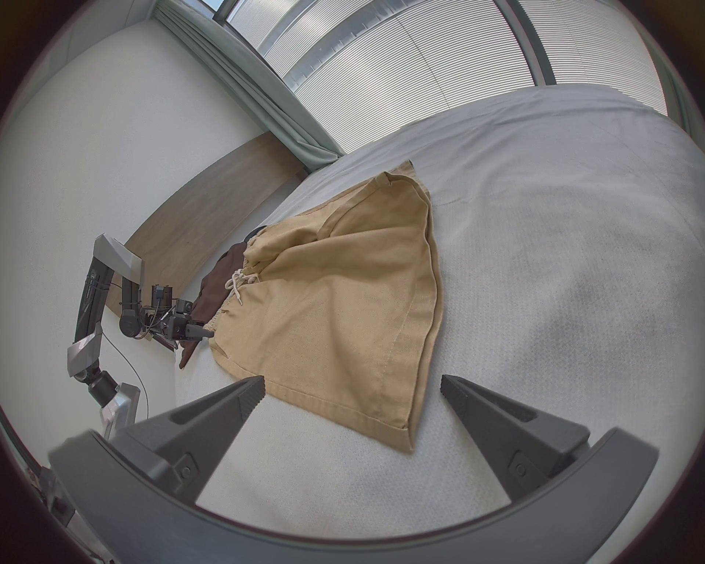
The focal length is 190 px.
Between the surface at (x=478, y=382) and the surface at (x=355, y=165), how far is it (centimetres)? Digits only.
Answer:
75.2
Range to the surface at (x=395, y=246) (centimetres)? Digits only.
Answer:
16.8
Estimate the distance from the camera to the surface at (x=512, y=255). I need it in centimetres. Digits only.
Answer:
10.7
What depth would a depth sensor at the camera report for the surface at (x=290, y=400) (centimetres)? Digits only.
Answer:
14.1
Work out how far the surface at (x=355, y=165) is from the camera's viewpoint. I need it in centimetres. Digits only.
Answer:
64.7
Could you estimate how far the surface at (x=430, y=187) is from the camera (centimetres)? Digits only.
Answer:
22.8
